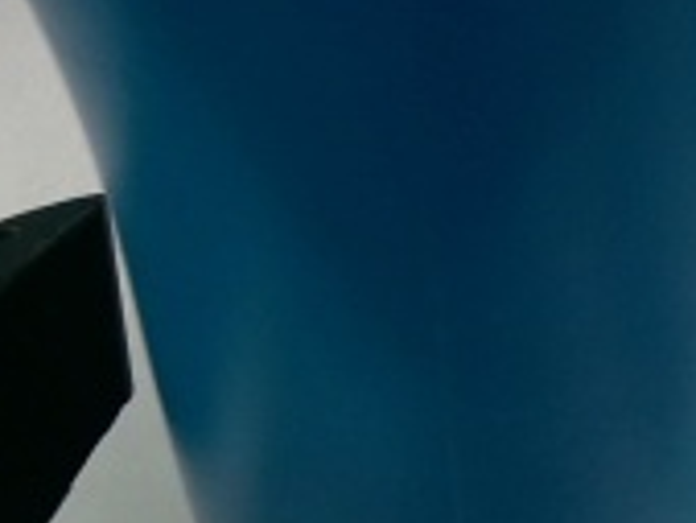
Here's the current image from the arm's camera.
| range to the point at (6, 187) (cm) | 21.5 |
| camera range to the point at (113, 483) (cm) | 15.7 |
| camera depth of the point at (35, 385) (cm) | 8.4 |
